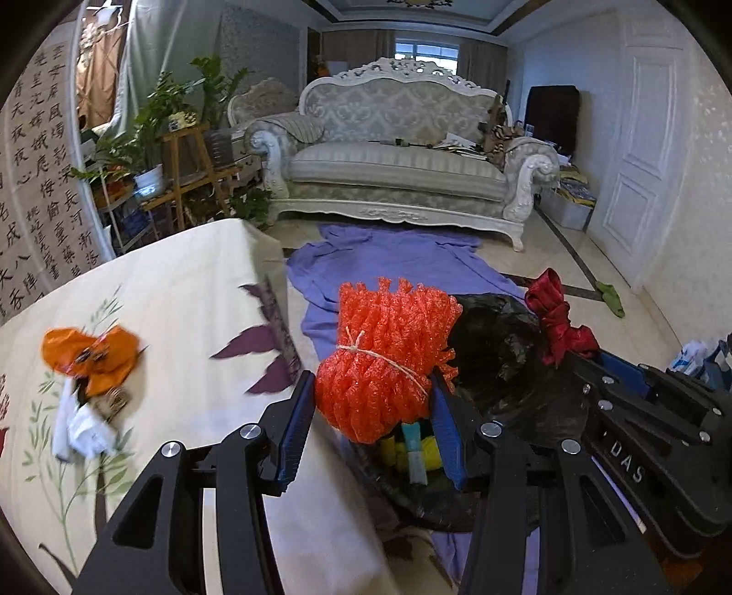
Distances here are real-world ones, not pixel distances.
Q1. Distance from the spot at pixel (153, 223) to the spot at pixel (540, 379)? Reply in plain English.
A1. Straight-line distance, the spot at pixel (540, 379) to the spot at pixel (153, 223): 5.9 ft.

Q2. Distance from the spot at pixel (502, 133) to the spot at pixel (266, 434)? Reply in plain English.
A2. Straight-line distance, the spot at pixel (266, 434) to the spot at pixel (502, 133): 6.4 ft.

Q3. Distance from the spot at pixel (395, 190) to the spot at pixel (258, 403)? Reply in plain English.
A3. Straight-line distance, the spot at pixel (258, 403) to the spot at pixel (395, 190): 5.0 ft.

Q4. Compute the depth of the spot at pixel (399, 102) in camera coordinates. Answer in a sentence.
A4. The estimated depth of the spot at pixel (399, 102) from the camera is 5.4 ft.

